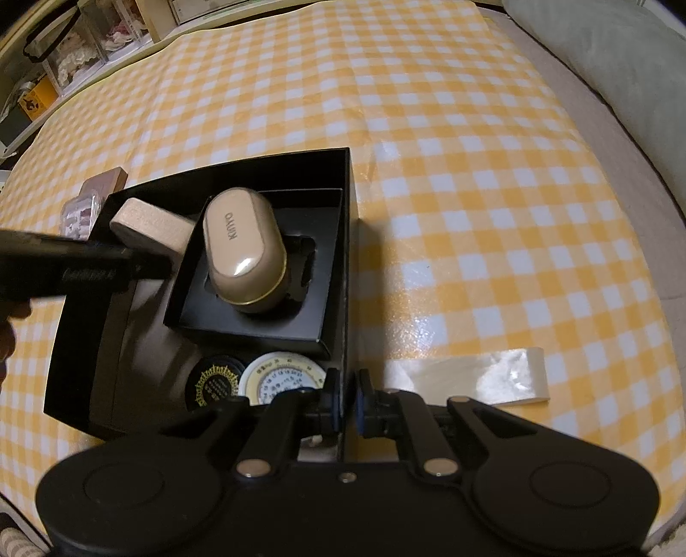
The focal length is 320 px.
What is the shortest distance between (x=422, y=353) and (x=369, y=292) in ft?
0.17

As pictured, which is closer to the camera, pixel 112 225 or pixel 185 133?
pixel 112 225

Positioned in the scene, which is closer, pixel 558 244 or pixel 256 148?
pixel 558 244

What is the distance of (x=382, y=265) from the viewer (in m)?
0.21

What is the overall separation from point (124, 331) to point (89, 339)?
0.130 ft

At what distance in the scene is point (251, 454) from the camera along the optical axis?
56 mm

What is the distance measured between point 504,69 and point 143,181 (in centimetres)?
44.5

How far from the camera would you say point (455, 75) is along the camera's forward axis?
283 mm

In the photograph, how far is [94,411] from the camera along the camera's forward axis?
167 mm

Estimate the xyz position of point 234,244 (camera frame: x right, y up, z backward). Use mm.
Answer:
(-57, 26, -149)

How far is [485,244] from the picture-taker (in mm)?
209

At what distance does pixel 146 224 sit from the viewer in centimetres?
19.4

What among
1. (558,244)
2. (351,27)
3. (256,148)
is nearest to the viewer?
(558,244)

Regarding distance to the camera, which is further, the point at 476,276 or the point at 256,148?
the point at 256,148

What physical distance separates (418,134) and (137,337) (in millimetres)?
289

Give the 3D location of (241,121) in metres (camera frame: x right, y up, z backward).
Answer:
(-0.114, 0.184, -0.285)

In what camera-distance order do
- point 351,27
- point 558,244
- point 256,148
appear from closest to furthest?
point 558,244 → point 256,148 → point 351,27

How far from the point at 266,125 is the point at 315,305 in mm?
214

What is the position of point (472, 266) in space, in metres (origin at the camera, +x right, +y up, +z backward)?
(0.083, 0.020, -0.203)

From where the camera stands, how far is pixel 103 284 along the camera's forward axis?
0.12 m

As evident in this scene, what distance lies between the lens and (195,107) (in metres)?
0.31

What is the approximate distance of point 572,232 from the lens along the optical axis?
0.21m

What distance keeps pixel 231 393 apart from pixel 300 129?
23.6 centimetres
